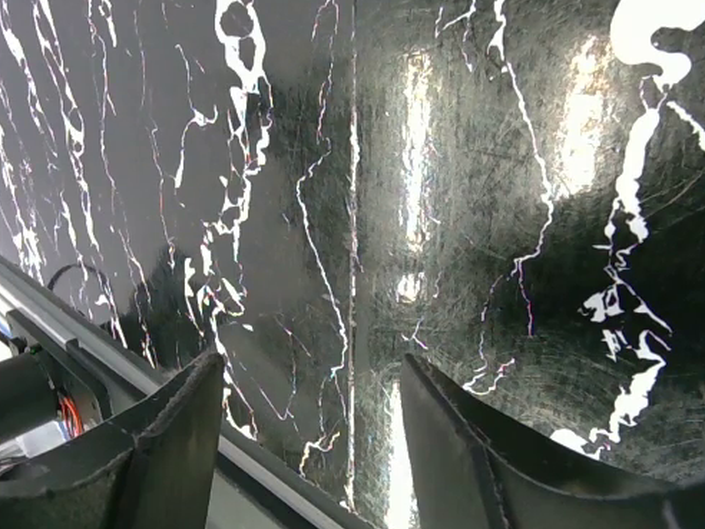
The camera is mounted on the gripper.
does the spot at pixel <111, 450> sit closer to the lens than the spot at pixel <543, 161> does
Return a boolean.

true

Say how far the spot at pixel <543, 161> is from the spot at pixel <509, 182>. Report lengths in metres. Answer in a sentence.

Measured point to point, the spot at pixel <543, 161> and the spot at pixel <509, 182> are 0.010 m apart.

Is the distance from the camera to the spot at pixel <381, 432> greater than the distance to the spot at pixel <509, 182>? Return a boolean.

true

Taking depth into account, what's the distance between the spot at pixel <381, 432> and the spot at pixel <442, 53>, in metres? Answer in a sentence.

Measured in 3D, the distance from the spot at pixel <381, 432> to the spot at pixel <442, 53> is 0.123 m.

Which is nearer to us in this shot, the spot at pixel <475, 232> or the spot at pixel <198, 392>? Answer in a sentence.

The nearer to the camera, of the spot at pixel <475, 232> and the spot at pixel <198, 392>, is the spot at pixel <198, 392>.

